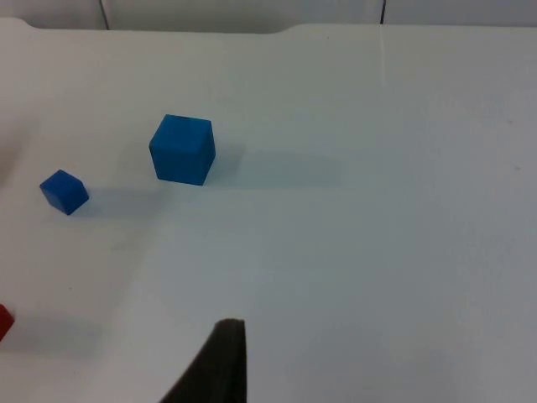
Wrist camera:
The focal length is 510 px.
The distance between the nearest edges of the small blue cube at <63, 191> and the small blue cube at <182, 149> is 69mm.
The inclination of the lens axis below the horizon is 48°.
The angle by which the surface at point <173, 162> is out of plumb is 3°.
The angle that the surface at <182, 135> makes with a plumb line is 89°.
